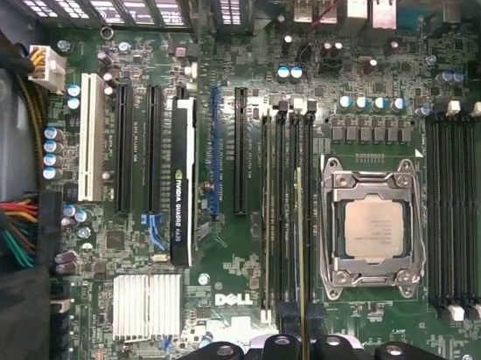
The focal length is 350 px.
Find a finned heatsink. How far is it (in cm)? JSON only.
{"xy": [147, 304], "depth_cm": 23.2}
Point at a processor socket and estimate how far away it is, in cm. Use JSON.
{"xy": [372, 228], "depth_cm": 24.8}
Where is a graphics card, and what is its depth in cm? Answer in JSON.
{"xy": [182, 180], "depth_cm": 17.8}
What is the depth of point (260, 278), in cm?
24.7
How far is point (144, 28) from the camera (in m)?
0.247
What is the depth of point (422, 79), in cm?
26.5
